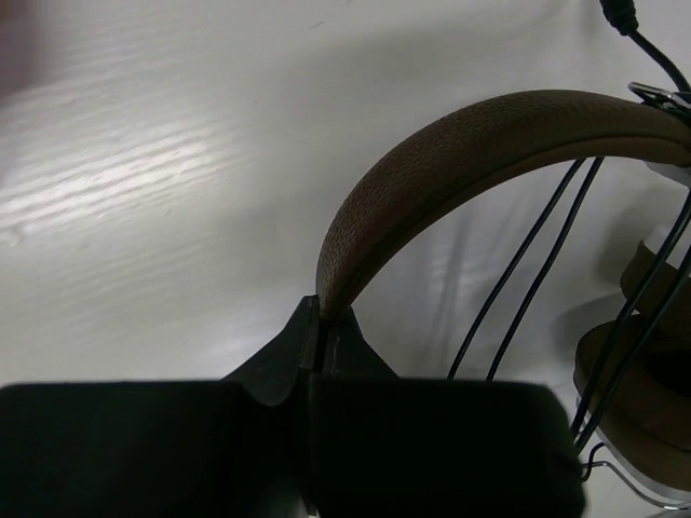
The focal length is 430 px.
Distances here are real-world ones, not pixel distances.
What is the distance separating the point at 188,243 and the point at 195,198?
1.9 cm

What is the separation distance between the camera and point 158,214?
0.540ft

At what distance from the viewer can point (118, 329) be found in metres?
0.174

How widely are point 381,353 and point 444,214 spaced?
11.0cm

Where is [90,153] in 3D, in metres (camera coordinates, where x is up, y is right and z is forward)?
(0.040, -0.094, 0.155)

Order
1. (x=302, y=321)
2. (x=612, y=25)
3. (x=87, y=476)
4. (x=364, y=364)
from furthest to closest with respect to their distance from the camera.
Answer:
(x=612, y=25), (x=302, y=321), (x=364, y=364), (x=87, y=476)

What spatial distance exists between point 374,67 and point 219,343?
13.0cm

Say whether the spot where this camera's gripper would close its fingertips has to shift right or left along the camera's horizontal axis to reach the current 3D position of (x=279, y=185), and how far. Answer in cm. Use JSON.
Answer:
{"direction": "left", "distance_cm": 2.0}

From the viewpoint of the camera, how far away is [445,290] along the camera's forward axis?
0.196 m

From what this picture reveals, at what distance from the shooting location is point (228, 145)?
0.162m

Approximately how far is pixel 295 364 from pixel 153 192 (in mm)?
108

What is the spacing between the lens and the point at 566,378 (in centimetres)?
22.4

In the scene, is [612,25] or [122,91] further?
[612,25]

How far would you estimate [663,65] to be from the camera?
180 millimetres

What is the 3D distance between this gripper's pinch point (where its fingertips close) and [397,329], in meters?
0.059

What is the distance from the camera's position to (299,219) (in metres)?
0.175

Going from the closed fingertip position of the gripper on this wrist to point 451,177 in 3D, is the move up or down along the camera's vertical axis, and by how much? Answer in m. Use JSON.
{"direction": "up", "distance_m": 0.037}

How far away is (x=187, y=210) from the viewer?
0.166 m

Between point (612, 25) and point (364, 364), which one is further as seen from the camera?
point (612, 25)

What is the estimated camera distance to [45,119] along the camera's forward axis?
0.489 feet

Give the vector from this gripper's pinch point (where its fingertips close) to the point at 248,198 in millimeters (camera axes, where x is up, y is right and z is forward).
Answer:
(43, -32, 20)

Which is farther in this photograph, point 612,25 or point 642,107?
point 612,25

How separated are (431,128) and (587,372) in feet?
0.428

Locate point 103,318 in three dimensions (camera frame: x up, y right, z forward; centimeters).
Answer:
(-2.3, -9.9, 17.2)

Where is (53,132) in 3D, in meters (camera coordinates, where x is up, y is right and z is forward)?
(0.047, -0.105, 0.150)

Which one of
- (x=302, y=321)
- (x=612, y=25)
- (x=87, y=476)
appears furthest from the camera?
(x=612, y=25)

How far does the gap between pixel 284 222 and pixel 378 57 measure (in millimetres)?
74
